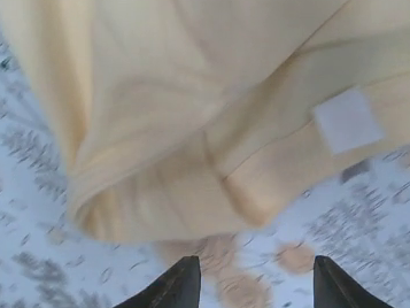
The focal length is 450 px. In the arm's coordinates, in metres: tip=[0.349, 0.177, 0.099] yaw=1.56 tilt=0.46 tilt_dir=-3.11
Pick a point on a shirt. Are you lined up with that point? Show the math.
Shirt: at (238, 78)
Where the gripper would land: (261, 184)
Offset right in the image ~ -0.009 m
Offset up in the image ~ 0.053 m
Image right, in the arm's axes = (cos(yaw), sin(yaw)) = (cos(1.56), sin(1.56)) = (0.011, 1.000)
Image up, in the arm's axes = (-sin(yaw), cos(yaw)) = (-1.000, 0.011)
Move = offset right * image right + offset up * image up = -0.009 * (0.011, 1.000) + 0.053 * (-1.000, 0.011) = (-0.053, -0.008) m
Target = tip + move = (0.349, 0.177) + (-0.053, -0.008) = (0.296, 0.169) m
Length of the move = sqrt((-0.053)**2 + (-0.008)**2) = 0.054 m
Lined up (within 0.02 m)? 0.054 >= 0.02, so no
